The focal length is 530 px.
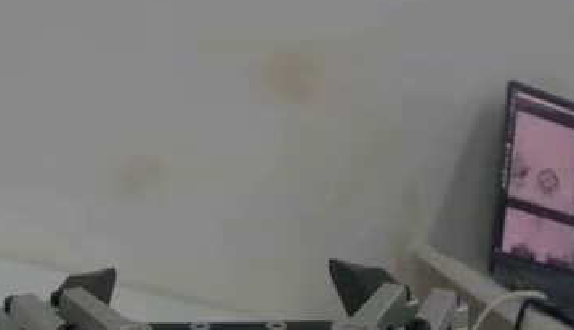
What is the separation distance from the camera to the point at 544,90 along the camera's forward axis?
802 mm

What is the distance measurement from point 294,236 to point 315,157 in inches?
4.34

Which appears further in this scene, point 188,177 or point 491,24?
point 491,24

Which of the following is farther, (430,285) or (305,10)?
(430,285)

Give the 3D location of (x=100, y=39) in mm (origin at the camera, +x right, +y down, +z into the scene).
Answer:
(-225, -152, 609)

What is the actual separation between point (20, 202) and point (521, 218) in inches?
24.90

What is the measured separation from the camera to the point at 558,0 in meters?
0.78

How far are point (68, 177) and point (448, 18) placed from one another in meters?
0.54

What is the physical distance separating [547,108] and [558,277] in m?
0.22

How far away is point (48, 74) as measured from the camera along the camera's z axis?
1.960 ft

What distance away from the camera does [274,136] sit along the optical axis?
69.7 cm

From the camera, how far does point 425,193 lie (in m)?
0.78

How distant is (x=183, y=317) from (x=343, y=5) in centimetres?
44.2

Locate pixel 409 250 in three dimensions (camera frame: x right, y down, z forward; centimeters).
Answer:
(16.9, 12.1, 78.8)

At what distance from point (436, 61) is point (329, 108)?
161 millimetres

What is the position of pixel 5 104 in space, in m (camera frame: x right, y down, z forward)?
(-0.337, -0.072, 0.588)

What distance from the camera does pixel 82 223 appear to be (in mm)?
640

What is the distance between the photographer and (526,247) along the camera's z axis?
71.9 centimetres

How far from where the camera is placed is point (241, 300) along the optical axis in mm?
723

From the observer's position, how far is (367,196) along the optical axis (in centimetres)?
75.2

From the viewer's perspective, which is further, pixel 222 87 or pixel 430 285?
pixel 430 285
